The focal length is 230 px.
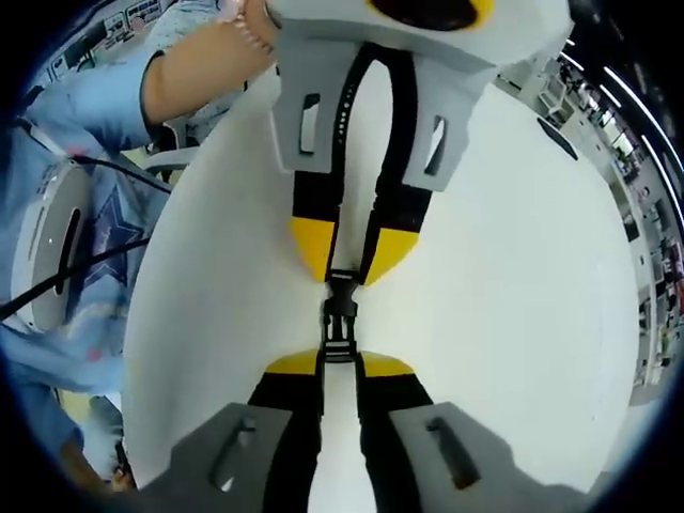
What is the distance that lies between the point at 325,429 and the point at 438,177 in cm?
14.7

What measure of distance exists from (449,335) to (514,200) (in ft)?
0.550

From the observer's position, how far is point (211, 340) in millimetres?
118

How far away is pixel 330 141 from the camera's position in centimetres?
7.5

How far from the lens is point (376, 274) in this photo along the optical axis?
0.375 ft

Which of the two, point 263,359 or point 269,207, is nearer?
point 263,359

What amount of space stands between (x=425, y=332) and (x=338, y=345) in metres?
0.056

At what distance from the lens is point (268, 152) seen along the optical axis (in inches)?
6.78

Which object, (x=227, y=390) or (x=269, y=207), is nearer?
(x=227, y=390)

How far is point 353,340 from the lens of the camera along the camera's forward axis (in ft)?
0.427

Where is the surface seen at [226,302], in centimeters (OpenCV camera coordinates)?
(-7.3, 3.0, 12.7)

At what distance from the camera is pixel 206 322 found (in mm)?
121

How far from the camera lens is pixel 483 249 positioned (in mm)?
157

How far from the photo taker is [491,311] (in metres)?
0.139

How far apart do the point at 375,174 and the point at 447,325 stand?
0.412 feet

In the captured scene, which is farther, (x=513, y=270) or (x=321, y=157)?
(x=513, y=270)

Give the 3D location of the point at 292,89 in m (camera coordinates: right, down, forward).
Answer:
(-0.017, -0.058, 0.062)

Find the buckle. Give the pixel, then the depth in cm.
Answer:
(338,319), 13.0 cm
